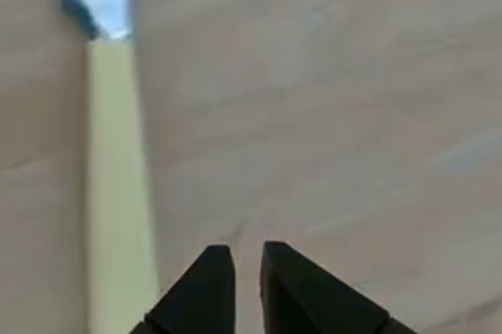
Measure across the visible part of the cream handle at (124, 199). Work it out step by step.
Physical span ≈ 1.5 cm
Edges: (85, 200), (148, 199)
Apparent span = √((148 − 85)² + (200 − 199)²) = 63 px
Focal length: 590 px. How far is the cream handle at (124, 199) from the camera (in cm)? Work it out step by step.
Depth = focal length × physical span ÷ apparent span = 590 × 1.5 ÷ 63 = 14.0 cm
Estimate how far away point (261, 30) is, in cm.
15.6
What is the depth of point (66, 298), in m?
0.15
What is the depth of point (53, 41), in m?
0.13
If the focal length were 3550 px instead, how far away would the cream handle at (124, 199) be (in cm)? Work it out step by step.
Depth = focal length × physical span ÷ apparent span = 3550 × 1.5 ÷ 63 = 84.5 cm
